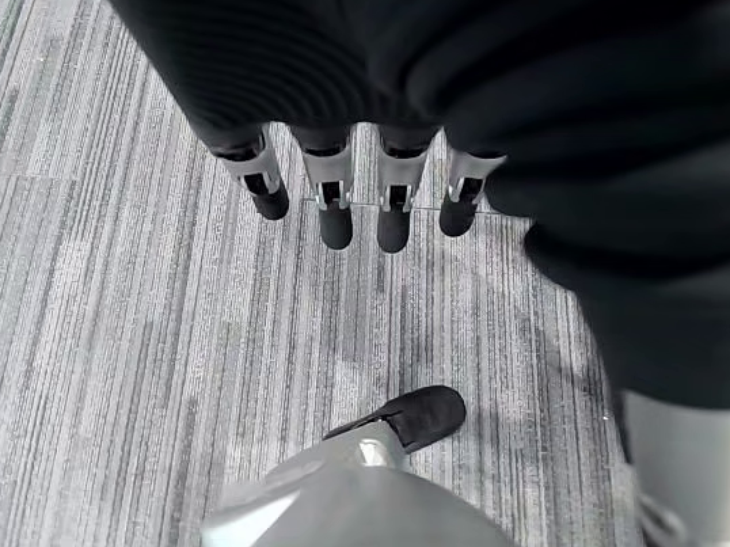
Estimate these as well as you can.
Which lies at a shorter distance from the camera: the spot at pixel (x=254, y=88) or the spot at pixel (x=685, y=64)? spot at pixel (x=685, y=64)
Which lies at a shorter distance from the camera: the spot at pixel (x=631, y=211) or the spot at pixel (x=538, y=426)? spot at pixel (x=631, y=211)
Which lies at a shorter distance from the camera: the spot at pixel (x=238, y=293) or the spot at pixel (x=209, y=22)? spot at pixel (x=209, y=22)
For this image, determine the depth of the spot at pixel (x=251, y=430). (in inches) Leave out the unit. 20.8
